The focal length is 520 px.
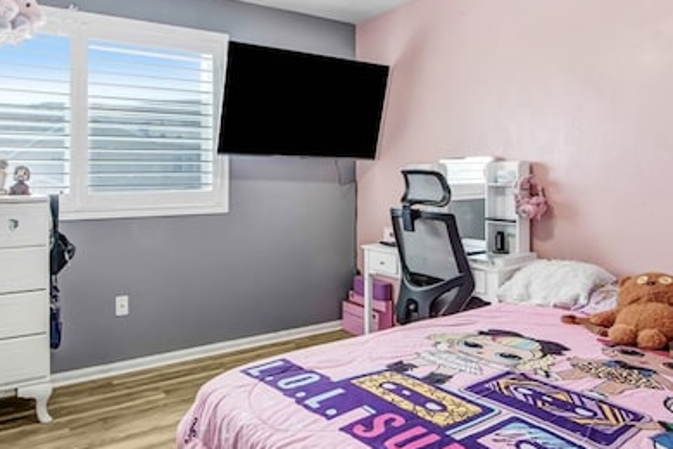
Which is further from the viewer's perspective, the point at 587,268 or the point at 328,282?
the point at 328,282

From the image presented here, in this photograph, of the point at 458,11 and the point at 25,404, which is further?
the point at 458,11

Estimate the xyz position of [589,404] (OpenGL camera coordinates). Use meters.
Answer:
(0.67, -0.48, -1.44)

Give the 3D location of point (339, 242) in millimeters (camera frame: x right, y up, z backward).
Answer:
(13, -142, -4199)

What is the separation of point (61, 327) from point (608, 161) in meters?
3.12

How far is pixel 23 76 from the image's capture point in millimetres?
2840

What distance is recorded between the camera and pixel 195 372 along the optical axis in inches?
128

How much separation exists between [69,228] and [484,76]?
8.77 ft

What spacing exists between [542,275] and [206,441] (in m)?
1.86

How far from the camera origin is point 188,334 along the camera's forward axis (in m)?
3.48

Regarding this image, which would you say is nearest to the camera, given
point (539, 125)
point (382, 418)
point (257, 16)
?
point (382, 418)

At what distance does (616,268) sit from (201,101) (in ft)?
8.69

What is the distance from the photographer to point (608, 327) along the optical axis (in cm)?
217

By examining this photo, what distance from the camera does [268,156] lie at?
11.7 feet

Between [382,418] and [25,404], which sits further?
[25,404]

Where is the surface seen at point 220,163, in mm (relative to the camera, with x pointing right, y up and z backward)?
(-803, 421, -3530)

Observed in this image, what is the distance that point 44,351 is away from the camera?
2.50 m

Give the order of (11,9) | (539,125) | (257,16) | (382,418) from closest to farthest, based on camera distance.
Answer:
(382,418) → (11,9) → (539,125) → (257,16)

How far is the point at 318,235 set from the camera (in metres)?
4.07

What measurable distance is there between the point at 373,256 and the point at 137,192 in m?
1.59

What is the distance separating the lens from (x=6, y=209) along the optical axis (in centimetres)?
238

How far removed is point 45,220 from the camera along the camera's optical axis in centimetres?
249

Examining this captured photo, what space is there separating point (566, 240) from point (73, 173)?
2.83 metres
